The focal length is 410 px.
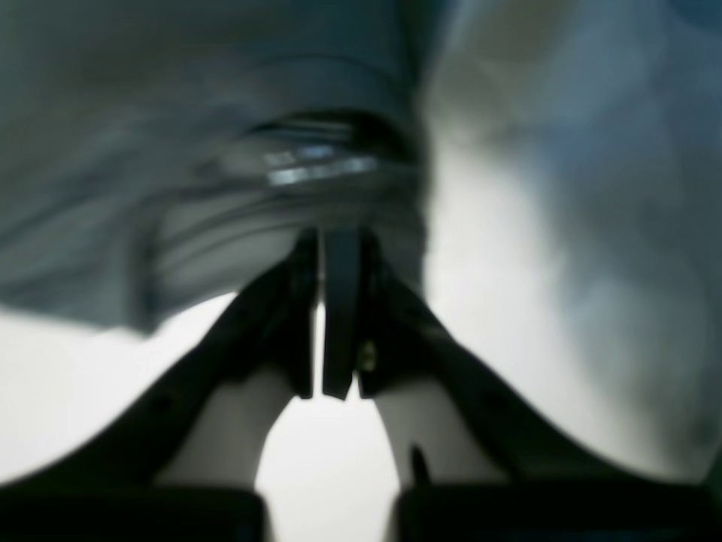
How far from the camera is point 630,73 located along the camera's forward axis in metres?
0.137

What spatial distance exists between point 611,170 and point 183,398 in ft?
0.517

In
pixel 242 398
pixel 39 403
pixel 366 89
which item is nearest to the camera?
pixel 242 398

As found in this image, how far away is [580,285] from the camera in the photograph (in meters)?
0.170

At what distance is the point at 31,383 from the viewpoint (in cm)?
20.9

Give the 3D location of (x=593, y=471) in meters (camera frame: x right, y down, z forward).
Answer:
(0.029, 0.025, 0.053)

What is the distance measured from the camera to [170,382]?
6.4 cm

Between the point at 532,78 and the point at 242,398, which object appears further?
the point at 532,78

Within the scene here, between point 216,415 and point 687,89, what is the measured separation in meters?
0.169

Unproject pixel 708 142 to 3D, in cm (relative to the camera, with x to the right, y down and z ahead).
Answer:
(11.7, -4.3, 14.5)

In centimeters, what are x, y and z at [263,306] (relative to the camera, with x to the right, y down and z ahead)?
(-2.1, 0.8, 8.7)

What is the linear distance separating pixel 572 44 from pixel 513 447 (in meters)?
0.130

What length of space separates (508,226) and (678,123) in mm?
62

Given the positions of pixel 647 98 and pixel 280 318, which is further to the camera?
pixel 647 98

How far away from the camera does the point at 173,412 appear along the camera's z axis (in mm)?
59

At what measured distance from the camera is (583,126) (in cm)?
14.5

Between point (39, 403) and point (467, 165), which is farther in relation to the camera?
point (39, 403)

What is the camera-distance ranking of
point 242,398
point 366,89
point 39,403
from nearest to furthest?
point 242,398 < point 366,89 < point 39,403

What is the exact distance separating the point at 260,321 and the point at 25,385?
8.45 inches

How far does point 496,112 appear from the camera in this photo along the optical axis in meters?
0.143

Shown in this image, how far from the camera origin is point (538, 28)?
0.131m

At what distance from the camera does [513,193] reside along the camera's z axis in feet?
0.510

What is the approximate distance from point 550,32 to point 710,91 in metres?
0.056
